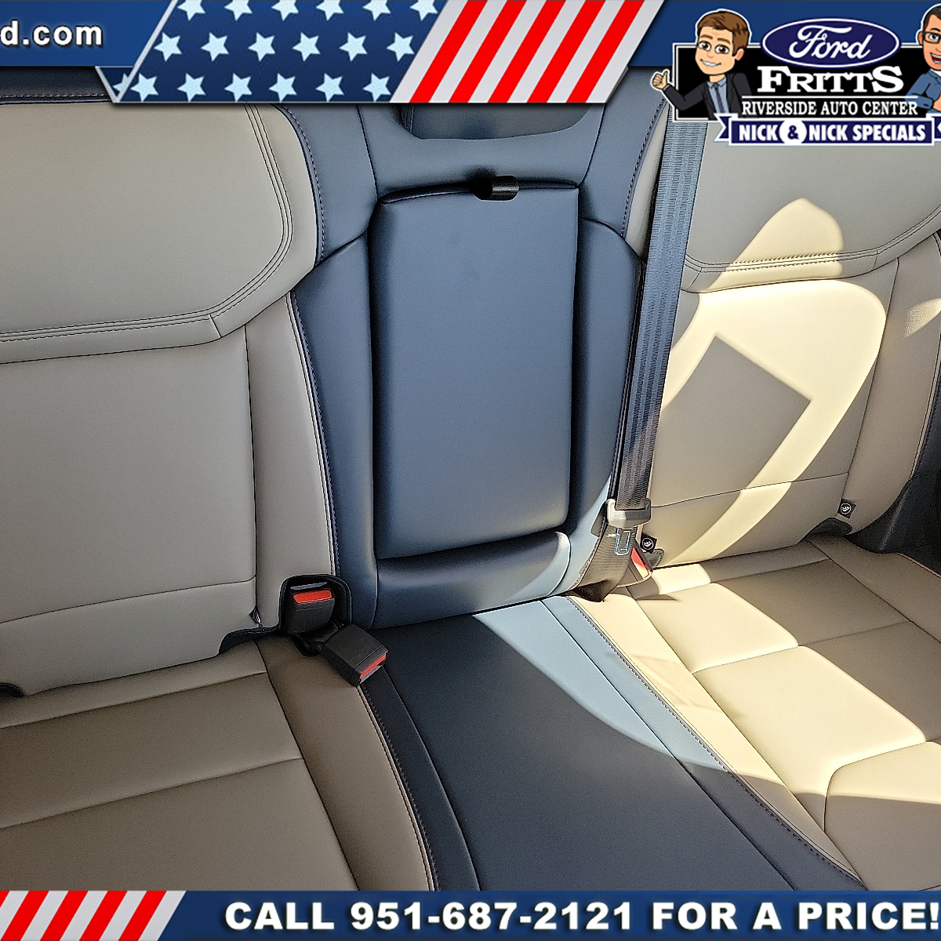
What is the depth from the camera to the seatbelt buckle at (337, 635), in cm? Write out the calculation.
Edge pixels: (287, 580), (376, 670)
Real span parallel to the image plane ≈ 13.0 cm
Apparent span = √((376 - 287)² + (670 - 580)²) = 127 px
Focal length ≈ 940 px
Depth = focal length × real span / apparent span = 940 × 13.0 / 127 = 96.2 cm
